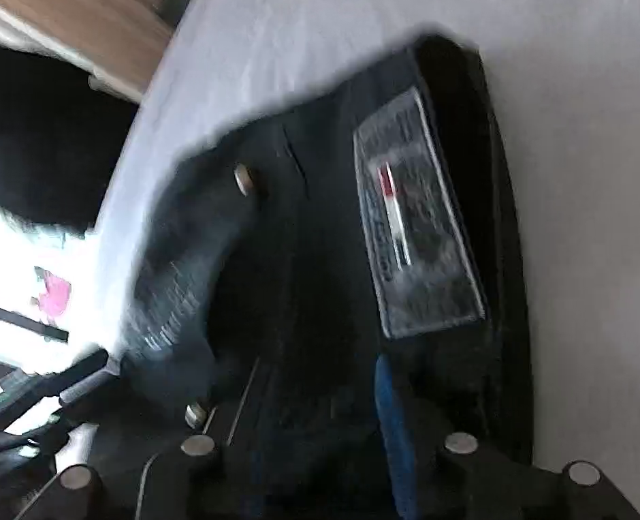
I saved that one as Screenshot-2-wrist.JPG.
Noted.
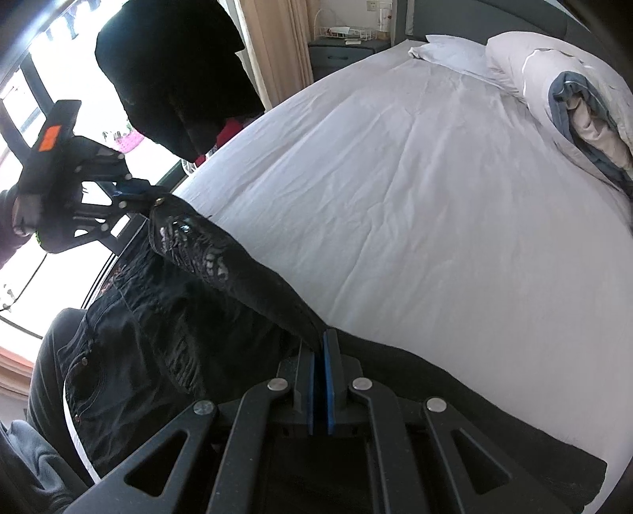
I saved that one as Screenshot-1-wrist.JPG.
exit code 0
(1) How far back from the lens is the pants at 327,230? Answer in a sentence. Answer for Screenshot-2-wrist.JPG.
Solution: The pants at 327,230 have a depth from the camera of 6.9in.
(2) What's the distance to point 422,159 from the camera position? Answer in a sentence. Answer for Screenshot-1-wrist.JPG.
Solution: The distance from the camera to point 422,159 is 10.7in.
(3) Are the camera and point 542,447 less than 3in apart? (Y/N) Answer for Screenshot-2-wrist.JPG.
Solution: N
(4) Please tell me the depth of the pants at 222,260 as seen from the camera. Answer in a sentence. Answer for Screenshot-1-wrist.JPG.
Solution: The scene depth at the pants at 222,260 is 5.1in.
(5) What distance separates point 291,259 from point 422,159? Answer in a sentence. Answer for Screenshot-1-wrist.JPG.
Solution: The direct distance between point 291,259 and point 422,159 works out to 8.3in.
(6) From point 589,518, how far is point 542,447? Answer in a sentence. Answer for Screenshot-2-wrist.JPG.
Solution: As the crow flies, point 589,518 to point 542,447 is 2.9in.
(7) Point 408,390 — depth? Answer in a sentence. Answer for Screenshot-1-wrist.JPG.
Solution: From the lens, point 408,390 is about 5.6in away.
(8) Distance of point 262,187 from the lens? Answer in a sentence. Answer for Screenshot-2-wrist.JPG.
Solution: The distance from the camera to point 262,187 comes out to 7.9in.
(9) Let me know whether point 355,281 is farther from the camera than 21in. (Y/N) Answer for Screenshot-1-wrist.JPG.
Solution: N
